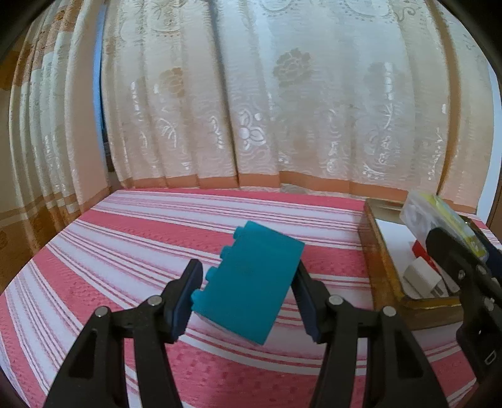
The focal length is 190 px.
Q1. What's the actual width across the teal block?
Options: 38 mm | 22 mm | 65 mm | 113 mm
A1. 38 mm

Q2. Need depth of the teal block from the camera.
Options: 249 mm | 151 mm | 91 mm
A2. 91 mm

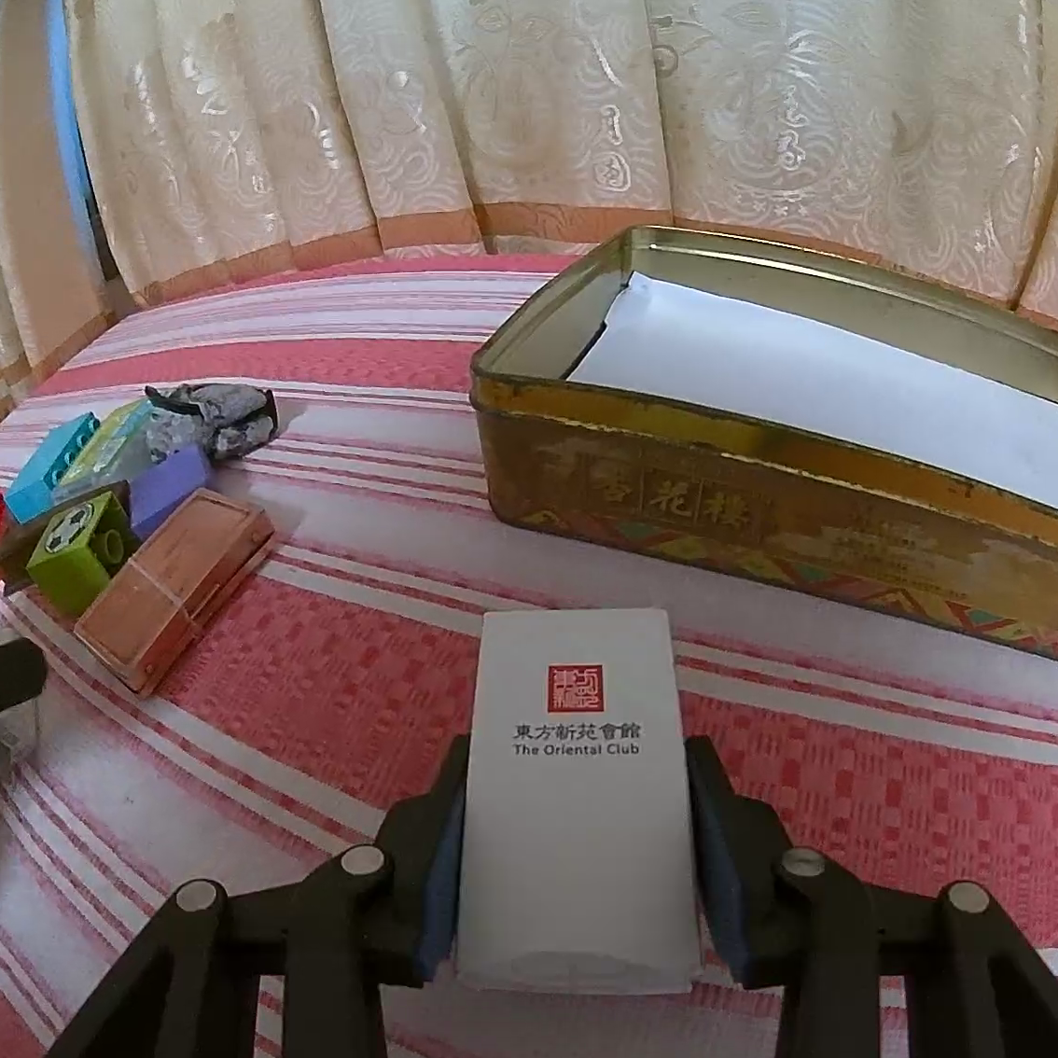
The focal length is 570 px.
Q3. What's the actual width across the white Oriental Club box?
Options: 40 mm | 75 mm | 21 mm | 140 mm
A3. 40 mm

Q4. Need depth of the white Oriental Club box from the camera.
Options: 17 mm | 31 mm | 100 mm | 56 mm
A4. 100 mm

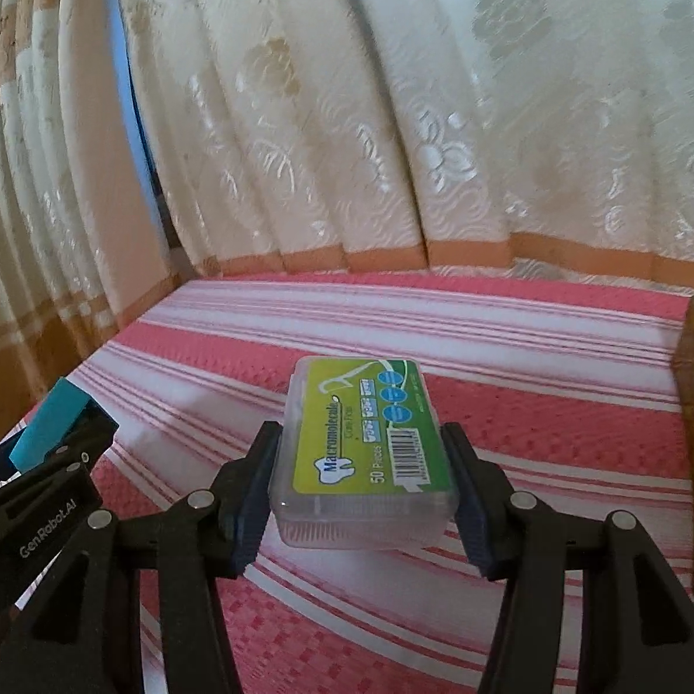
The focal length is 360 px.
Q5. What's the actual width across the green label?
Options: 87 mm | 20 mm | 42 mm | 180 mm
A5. 42 mm

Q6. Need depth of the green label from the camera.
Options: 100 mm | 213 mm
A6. 100 mm

